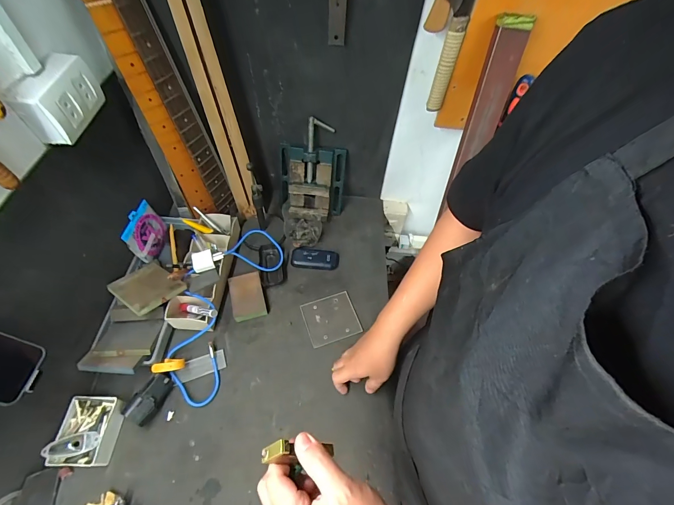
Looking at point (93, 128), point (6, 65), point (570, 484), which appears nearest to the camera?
point (570, 484)

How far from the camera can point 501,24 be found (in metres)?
0.511

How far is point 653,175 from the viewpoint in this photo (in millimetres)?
174

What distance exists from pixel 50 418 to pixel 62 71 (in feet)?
1.755

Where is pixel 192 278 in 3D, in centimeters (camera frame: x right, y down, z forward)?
(-30.9, 5.6, 69.3)

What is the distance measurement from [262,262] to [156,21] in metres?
0.505

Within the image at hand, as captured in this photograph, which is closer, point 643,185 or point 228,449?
point 643,185

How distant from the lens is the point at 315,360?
0.663 metres

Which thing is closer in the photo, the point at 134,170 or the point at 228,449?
the point at 228,449

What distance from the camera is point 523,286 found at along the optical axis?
8.76 inches

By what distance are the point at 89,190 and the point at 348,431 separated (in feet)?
2.106

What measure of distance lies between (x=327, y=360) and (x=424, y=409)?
14.02 inches

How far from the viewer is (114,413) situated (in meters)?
0.576

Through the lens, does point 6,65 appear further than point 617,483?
Yes

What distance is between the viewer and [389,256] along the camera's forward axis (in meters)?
1.141

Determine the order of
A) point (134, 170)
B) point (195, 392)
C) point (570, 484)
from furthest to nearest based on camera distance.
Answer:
1. point (134, 170)
2. point (195, 392)
3. point (570, 484)

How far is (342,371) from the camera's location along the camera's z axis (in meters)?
0.588

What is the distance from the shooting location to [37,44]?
54.4cm

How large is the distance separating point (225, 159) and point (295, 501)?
665 millimetres

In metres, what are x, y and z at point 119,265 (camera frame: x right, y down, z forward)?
(-0.448, 0.026, 0.665)

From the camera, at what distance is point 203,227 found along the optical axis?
2.499ft

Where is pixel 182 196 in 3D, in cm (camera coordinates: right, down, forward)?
(-37.8, -13.7, 79.2)

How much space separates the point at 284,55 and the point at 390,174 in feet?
1.234
